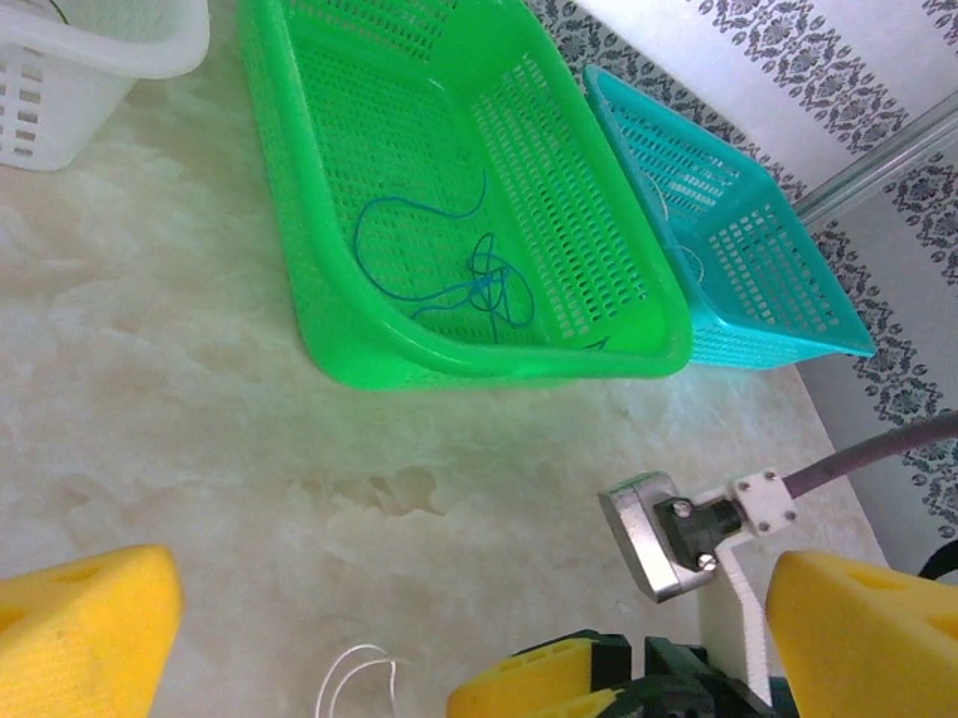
**Question:** Am I, at my fingertips, closer than 120 millimeters to the white basket @ (75, 56)?
**Answer:** nope

